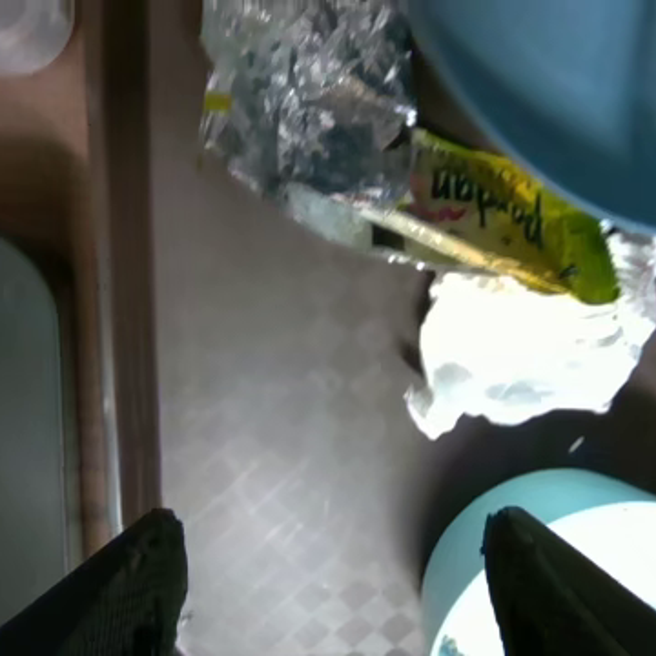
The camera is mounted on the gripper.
From the camera's view, which of the two is not the leftmost: the white tissue or the silver foil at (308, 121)? the white tissue
If the white tissue is tapped gently on its left side as the camera sees it, so it shifts a bit, are the silver foil and the white tissue further apart or closer together afterwards? further apart
A graduated filter darkens the photo progressively toward its bottom edge. Which of the silver foil or the white tissue gets darkened more? the white tissue
